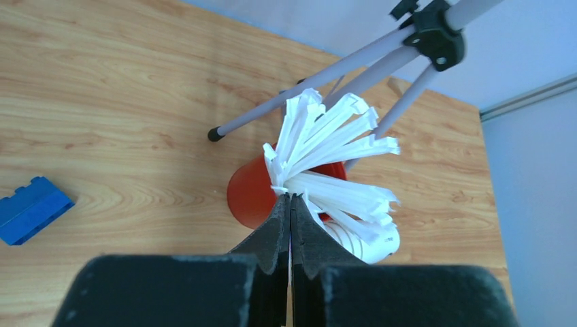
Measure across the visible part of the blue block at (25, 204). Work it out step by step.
True span ≈ 4.6 cm
Edges: (15, 190), (42, 228)
Apparent span = √((42 − 15)² + (228 − 190)²) = 47 px
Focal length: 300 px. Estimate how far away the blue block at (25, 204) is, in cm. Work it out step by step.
Distance = focal length × true span ÷ apparent span = 300 × 4.6 ÷ 47 = 29.4 cm
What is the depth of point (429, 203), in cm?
65.1
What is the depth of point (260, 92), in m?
0.508
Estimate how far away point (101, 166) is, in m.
0.370
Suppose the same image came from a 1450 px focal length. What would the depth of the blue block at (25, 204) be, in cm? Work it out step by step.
Distance = focal length × true span ÷ apparent span = 1450 × 4.6 ÷ 47 = 141.9 cm
